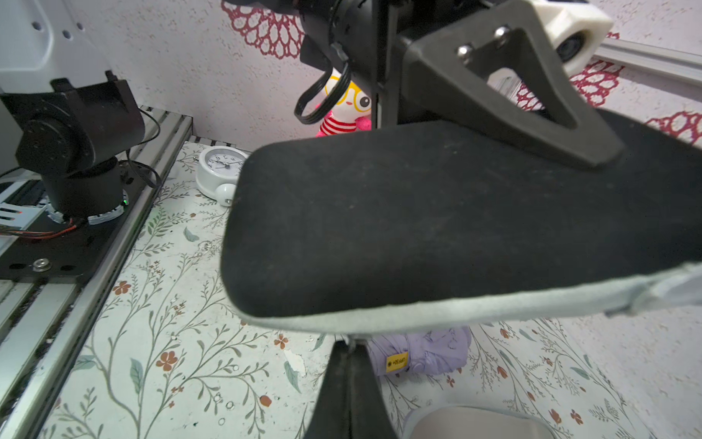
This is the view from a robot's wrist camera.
How far is pixel (119, 411) from where the picture was taken? -> That's 8.2 inches.
What's the camera depth reading for pixel (548, 249)? -> The camera is 3.0 inches from pixel (548, 249).
How far off is the soft lilac folded umbrella from whoever took this picture? -> Approximately 11.7 inches.
